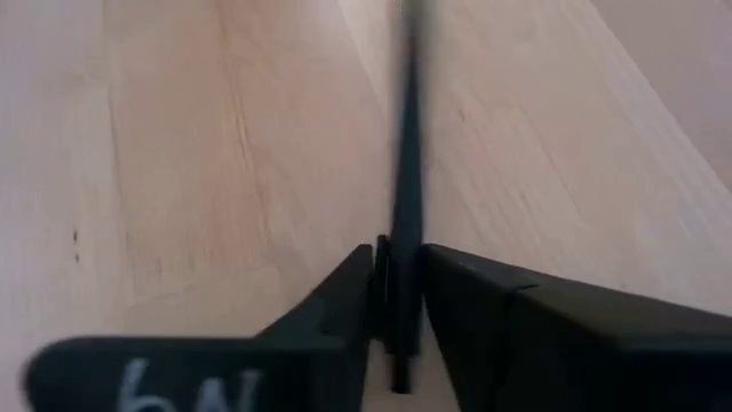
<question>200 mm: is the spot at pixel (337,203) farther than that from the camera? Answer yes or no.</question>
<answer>No.</answer>
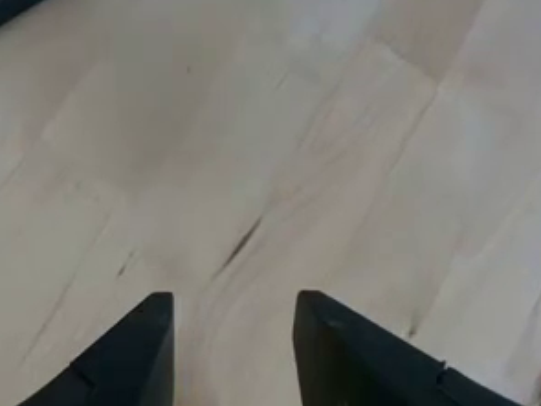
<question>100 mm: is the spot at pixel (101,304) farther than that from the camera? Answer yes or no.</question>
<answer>Yes.</answer>
